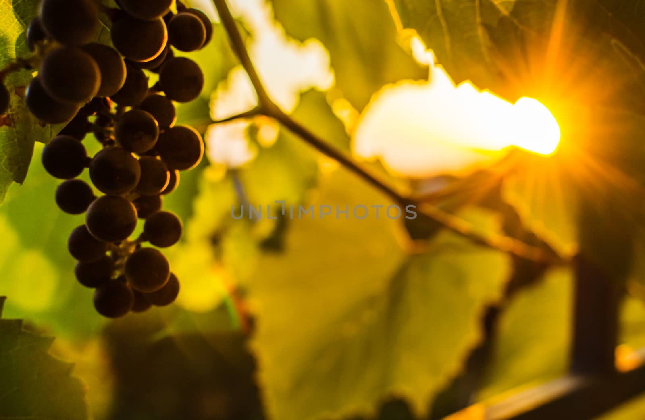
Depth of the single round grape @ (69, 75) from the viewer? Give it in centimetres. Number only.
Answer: 15.2
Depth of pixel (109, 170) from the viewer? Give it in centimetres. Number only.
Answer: 16.5
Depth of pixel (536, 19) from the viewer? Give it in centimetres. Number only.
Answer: 17.6
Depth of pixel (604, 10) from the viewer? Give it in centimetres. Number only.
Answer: 17.2
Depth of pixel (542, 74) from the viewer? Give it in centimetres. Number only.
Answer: 18.3
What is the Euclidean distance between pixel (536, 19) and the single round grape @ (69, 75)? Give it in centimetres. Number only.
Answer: 11.7
